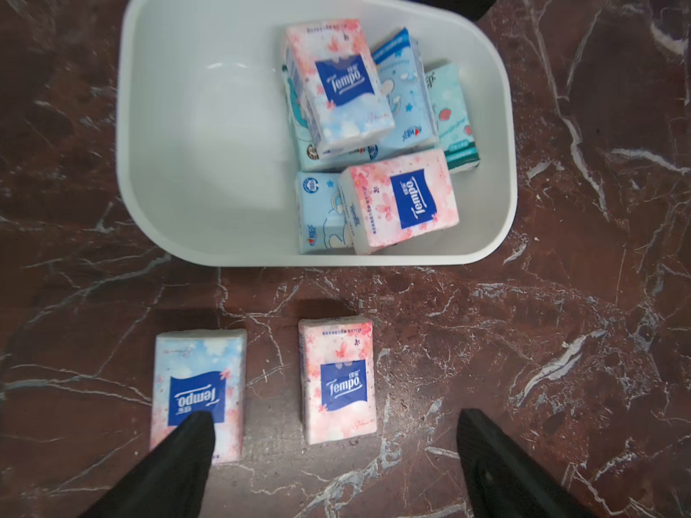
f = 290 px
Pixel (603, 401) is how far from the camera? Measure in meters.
Roughly 0.303 meters

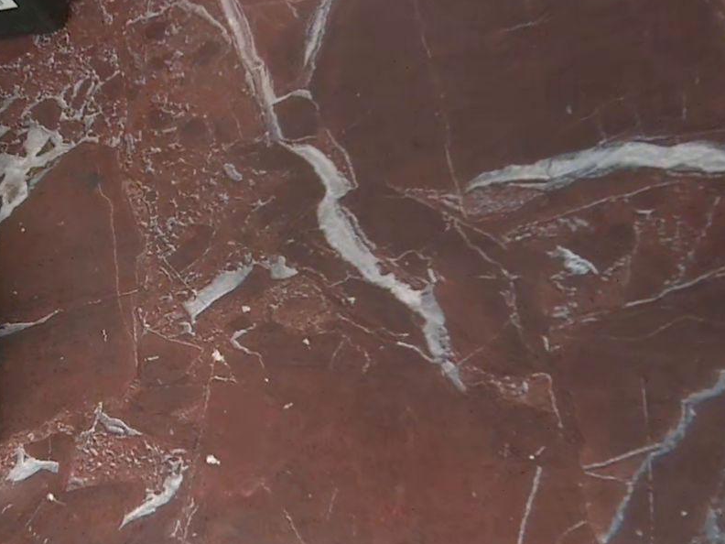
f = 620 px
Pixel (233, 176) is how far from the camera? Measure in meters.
Roughly 0.272 meters

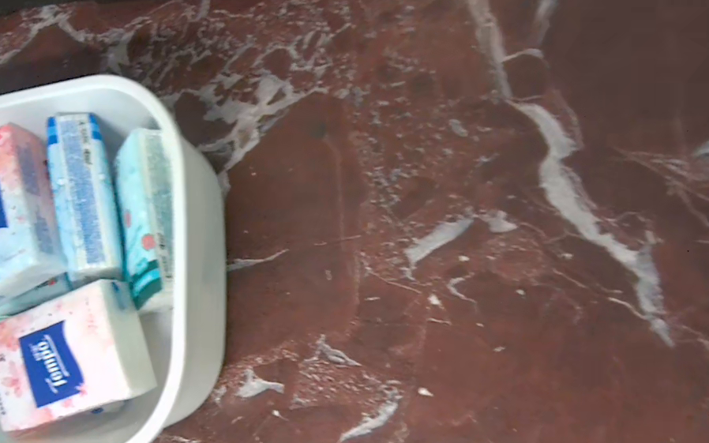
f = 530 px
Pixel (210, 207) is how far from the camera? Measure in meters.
Roughly 0.257 meters

